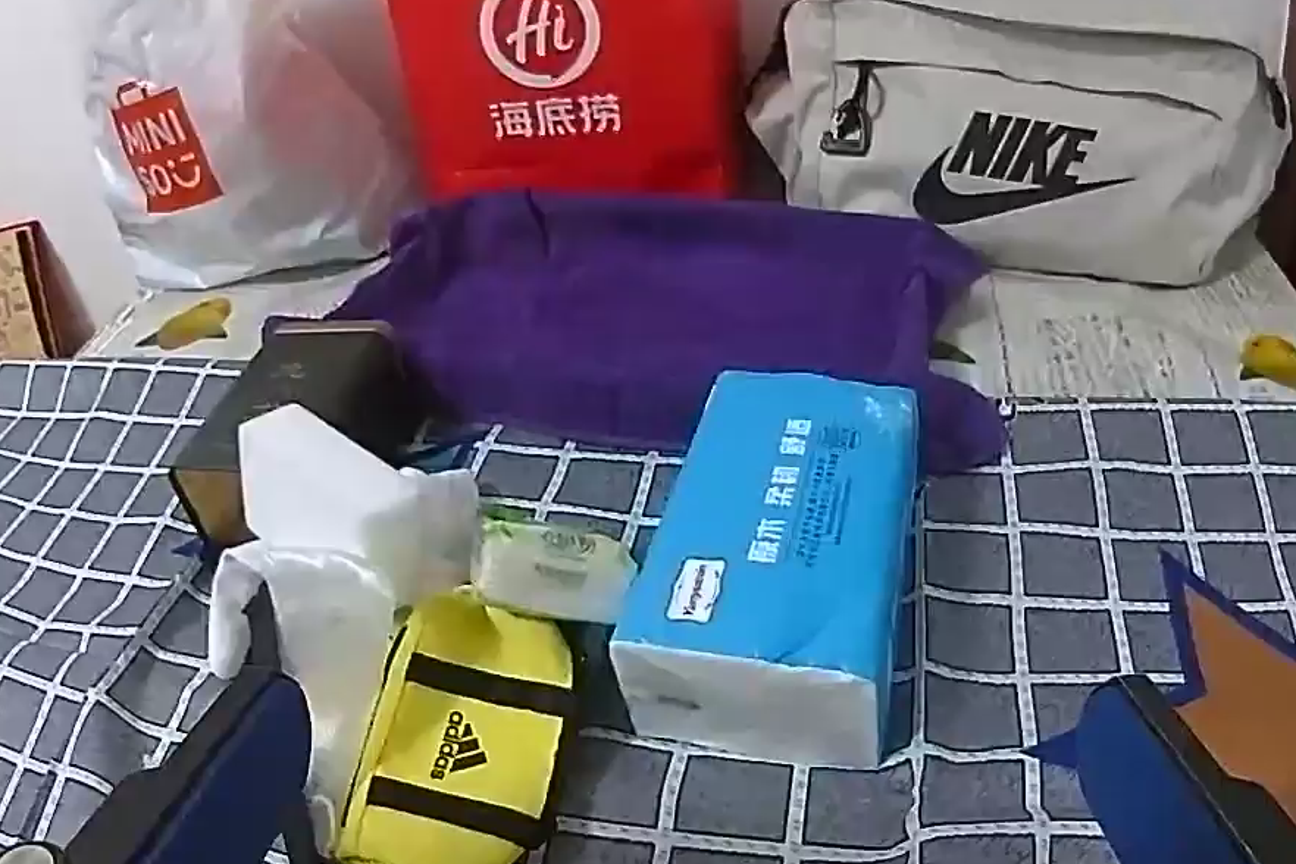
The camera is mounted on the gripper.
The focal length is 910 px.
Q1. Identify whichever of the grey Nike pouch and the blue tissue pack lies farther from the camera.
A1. the grey Nike pouch

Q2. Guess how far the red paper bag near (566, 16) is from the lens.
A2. approx. 21.6 inches

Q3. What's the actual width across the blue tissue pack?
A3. approx. 3.5 inches

